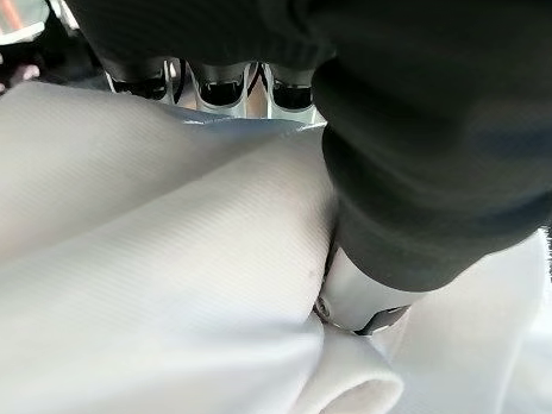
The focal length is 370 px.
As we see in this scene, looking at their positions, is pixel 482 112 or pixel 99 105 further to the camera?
pixel 99 105

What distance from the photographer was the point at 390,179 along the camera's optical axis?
6.3 centimetres

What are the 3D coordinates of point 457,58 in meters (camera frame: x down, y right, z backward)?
(-0.017, 0.021, -0.047)

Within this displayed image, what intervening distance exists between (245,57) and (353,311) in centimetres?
5.5

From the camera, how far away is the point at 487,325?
103mm

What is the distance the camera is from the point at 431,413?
0.303ft

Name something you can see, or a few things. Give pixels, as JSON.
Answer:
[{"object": "cloth", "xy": [158, 346]}]

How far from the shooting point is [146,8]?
0.068 m

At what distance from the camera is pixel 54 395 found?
0.269 feet

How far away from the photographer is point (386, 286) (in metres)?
0.069

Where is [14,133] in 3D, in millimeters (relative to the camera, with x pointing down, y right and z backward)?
(-18, -64, -92)

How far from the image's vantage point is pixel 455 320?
0.103 meters

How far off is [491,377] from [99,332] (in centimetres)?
10.2

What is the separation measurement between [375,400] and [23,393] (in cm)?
8.3

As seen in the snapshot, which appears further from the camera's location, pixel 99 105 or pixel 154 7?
pixel 99 105

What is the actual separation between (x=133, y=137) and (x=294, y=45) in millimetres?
41

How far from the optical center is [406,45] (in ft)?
0.162
